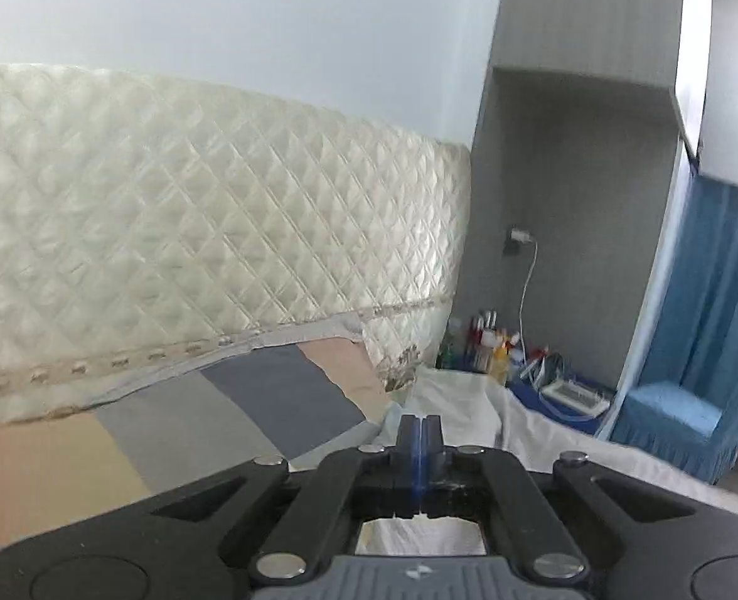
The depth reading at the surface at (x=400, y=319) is 101 cm.
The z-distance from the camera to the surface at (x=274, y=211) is 72 cm.
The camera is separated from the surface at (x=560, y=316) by 142 cm.
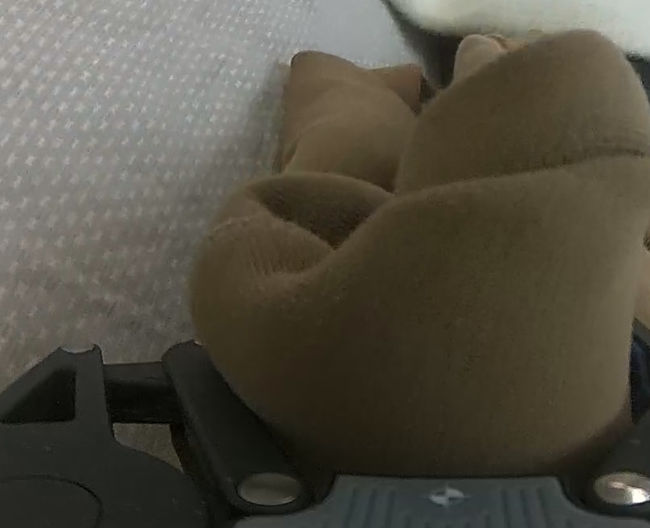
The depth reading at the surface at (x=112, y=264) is 16 cm.
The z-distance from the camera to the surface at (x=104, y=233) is 16 cm.
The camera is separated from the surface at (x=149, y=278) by 17 cm.
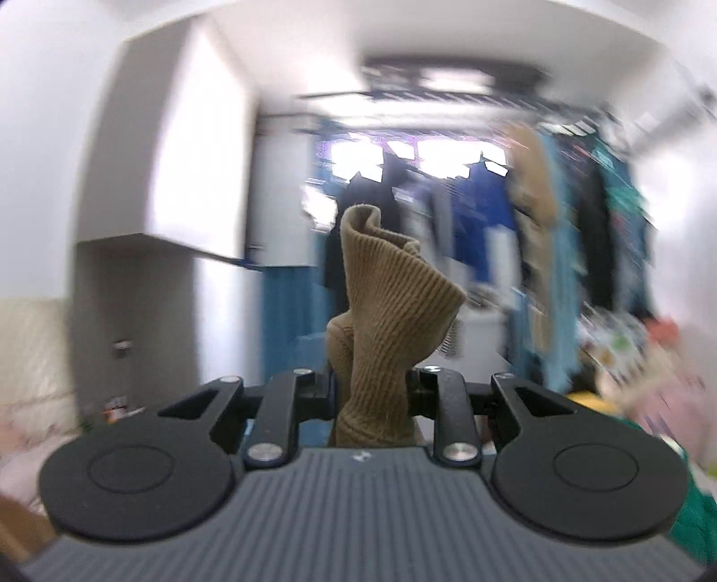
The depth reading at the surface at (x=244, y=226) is 201 cm.
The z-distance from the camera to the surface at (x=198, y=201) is 133 cm.
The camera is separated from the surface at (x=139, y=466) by 4 cm.
